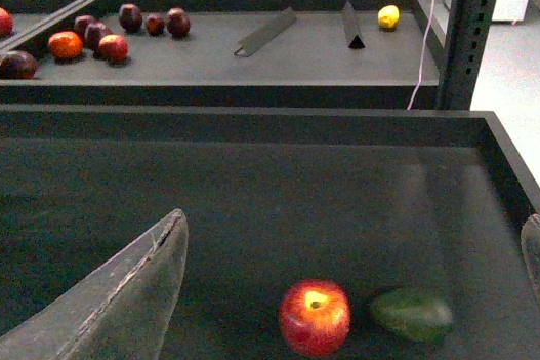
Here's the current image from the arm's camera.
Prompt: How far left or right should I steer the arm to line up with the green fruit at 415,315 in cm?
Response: 9.8 cm to the right

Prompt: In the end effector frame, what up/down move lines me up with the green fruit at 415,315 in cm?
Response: 33.5 cm down

